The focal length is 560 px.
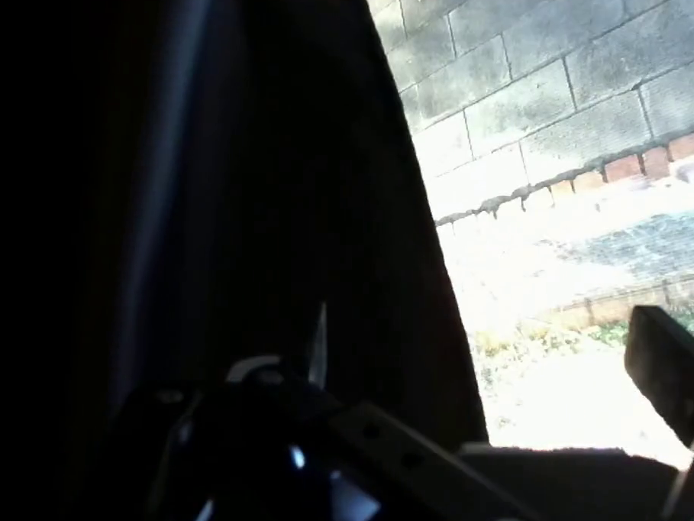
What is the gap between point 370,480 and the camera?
81 millimetres

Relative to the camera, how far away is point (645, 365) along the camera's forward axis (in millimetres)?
146

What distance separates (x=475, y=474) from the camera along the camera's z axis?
7.9 cm

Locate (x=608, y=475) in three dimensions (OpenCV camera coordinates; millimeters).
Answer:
(42, 35, 88)

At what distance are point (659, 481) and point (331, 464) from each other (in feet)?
0.170

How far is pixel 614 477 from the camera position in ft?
0.289

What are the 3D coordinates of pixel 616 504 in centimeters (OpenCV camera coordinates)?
(4.0, 3.6, 8.2)

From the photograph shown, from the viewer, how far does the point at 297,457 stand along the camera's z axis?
0.325ft

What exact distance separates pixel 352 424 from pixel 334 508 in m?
0.019

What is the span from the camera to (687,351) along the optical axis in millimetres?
128

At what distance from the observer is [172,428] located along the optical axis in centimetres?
9.9

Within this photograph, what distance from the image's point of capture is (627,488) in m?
0.085

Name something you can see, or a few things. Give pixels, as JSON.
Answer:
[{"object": "black curtain", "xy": [304, 179]}]
